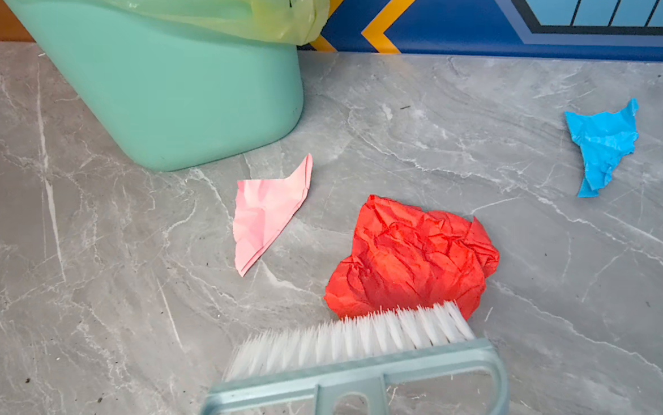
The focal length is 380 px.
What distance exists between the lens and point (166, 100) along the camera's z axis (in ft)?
1.053

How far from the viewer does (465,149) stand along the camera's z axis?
1.145ft

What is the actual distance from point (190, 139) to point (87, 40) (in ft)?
0.320

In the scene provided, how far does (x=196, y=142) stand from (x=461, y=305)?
262 mm

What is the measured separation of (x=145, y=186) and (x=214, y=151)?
0.073 meters

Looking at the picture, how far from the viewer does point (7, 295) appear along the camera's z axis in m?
0.316

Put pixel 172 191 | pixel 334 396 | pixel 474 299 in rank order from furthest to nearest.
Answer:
pixel 172 191
pixel 474 299
pixel 334 396

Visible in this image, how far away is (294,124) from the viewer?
1.272ft

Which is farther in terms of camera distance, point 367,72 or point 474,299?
point 367,72

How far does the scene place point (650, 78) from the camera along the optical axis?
37.4cm

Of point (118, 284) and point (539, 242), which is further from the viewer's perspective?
point (118, 284)

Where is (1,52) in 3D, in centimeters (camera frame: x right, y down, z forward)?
(-46.0, -20.0, 58.4)

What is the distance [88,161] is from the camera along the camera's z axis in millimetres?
407

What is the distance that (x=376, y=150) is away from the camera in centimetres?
36.3

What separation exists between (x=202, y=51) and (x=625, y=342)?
344mm

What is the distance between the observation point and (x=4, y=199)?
38.7cm

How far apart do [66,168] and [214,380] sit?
283 mm

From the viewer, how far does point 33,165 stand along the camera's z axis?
0.415 meters

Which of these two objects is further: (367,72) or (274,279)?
(367,72)

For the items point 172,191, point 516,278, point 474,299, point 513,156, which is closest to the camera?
point 474,299

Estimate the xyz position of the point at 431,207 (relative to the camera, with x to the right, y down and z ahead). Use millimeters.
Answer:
(83, 1, 312)

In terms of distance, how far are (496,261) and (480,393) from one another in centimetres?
8.3

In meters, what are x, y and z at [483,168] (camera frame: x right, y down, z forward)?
(0.133, -0.031, 0.331)
